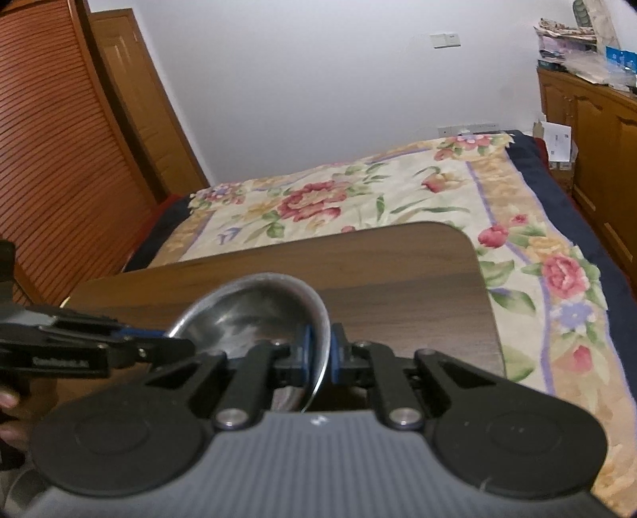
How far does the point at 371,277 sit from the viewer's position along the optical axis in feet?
0.740

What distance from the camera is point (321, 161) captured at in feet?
6.492

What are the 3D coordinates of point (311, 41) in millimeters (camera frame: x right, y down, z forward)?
(-47, -1343, 1425)

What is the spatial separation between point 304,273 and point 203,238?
0.868m

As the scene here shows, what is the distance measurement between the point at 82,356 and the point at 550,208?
2.885 ft

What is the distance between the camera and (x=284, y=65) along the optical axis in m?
1.560

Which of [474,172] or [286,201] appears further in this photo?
[286,201]

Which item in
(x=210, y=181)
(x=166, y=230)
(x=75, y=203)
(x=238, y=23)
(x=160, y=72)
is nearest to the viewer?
(x=75, y=203)

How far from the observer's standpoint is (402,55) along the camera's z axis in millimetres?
1383

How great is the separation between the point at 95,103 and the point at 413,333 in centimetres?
138.4

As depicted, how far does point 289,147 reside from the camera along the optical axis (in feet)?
6.406

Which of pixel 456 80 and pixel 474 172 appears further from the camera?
pixel 456 80

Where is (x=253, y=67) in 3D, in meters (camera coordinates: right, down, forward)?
(-0.434, -1.282, 1.594)

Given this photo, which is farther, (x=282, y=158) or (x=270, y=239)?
(x=282, y=158)

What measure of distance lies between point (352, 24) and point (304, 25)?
0.290 m

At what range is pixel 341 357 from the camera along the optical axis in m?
0.108

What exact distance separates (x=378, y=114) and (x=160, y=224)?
140.9 centimetres

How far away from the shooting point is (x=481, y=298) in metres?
0.173

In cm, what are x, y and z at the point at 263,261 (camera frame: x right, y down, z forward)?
(-5.6, -0.1, 29.3)

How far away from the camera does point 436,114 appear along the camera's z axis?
1578 millimetres

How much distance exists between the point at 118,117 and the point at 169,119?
3.384ft

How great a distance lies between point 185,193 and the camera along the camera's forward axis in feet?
6.609

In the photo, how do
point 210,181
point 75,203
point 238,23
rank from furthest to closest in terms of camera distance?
point 210,181
point 238,23
point 75,203
